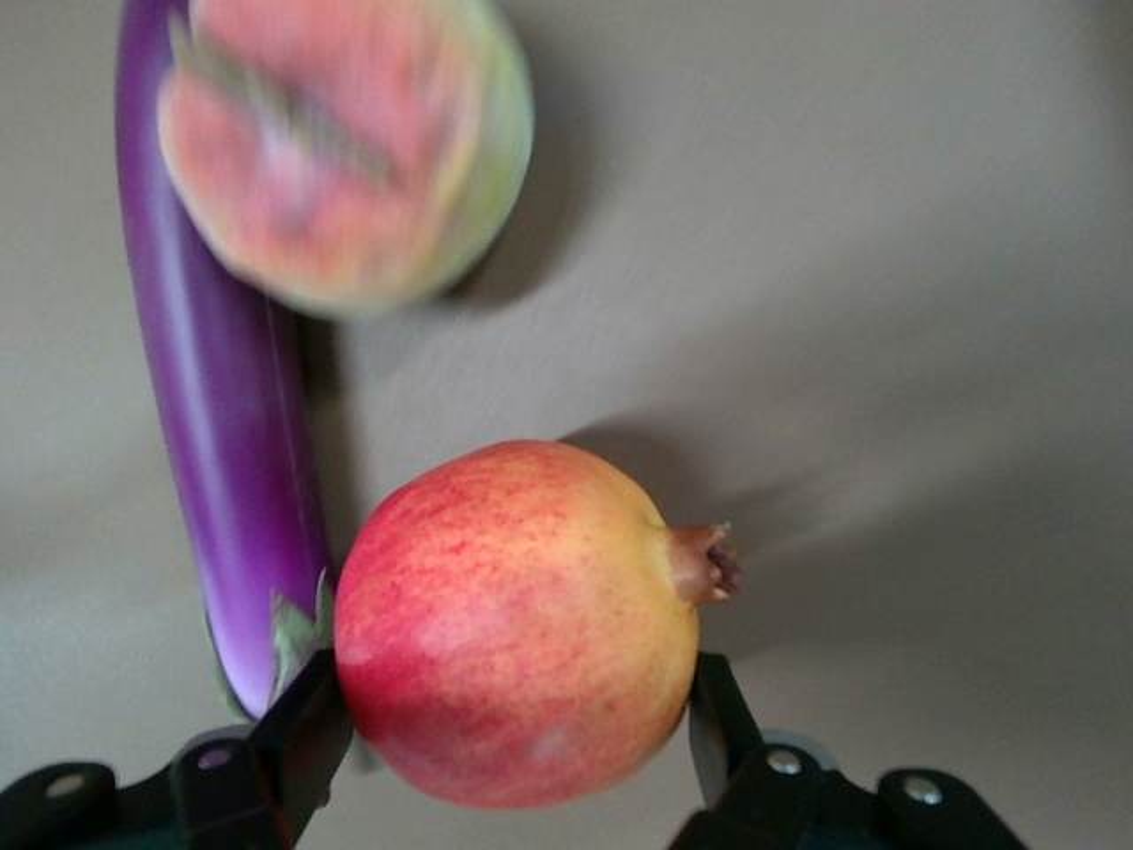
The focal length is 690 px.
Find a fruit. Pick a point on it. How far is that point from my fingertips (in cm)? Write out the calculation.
Where the fingertips would meet: at (525, 677), depth ≈ 16.4 cm
Fruit: at (517, 629), depth ≈ 12.2 cm
Forward = object depth - fingertip depth = 12.2 - 16.4 = -4.2 cm
Right of the fingertips ≈ 0.1 cm
Down from the fingertips ≈ -2.4 cm
Distance = √(forward² + right² + down²) = √((-4.2)² + 0.1² + (-2.4)²) = 4.8 cm
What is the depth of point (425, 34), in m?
0.132
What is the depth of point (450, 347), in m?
0.208
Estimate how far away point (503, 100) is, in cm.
14.5
